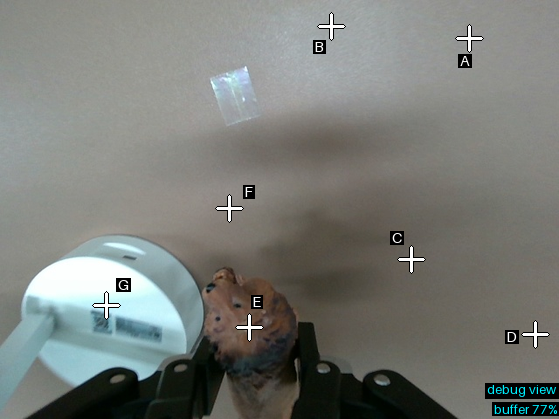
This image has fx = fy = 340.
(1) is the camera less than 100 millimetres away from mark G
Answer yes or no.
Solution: no
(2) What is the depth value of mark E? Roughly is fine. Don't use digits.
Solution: one hundred twenty-four millimetres
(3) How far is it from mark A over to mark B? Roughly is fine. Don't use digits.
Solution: seventy-six millimetres
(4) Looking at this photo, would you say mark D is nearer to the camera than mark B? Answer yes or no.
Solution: no
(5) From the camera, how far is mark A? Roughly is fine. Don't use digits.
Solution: one hundred eighty-four millimetres
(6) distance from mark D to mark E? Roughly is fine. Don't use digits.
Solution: two hundred thirty-one millimetres
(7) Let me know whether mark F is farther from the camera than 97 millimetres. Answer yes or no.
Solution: yes
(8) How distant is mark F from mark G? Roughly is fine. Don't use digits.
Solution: one hundred six millimetres
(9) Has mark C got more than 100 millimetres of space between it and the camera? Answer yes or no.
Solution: yes
